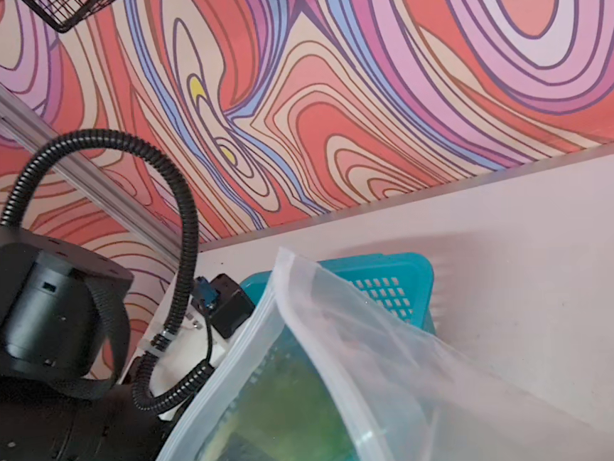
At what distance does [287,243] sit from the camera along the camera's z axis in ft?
2.574

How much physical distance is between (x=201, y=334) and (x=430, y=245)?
32.1 cm

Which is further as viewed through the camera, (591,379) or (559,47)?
(559,47)

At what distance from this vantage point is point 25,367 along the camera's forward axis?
0.275 meters

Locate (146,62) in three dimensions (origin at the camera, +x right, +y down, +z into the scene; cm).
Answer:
(-20.2, -20.7, 70.7)

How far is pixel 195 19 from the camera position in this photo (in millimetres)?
632

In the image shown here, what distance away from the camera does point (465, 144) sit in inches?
23.49

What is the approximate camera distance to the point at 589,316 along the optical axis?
1.281 ft

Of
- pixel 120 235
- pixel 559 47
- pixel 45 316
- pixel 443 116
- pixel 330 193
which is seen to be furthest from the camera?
pixel 120 235

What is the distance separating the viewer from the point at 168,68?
701mm

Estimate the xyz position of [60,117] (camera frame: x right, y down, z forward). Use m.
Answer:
(-0.368, -0.162, 0.849)

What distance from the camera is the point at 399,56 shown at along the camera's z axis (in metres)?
0.554

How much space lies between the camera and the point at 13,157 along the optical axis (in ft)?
2.779

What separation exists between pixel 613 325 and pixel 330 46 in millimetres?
422

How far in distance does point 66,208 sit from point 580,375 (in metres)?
0.818

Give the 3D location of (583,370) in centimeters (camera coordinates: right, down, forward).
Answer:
(23.7, 11.3, 36.6)

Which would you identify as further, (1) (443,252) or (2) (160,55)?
(2) (160,55)

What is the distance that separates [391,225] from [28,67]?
561mm

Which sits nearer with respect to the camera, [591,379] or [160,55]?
[591,379]

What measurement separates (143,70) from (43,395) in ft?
1.701

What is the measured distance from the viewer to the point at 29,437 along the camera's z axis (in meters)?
0.286

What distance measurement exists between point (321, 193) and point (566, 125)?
0.375m

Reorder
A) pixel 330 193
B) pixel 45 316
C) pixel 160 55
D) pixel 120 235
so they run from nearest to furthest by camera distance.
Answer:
pixel 45 316 → pixel 160 55 → pixel 330 193 → pixel 120 235
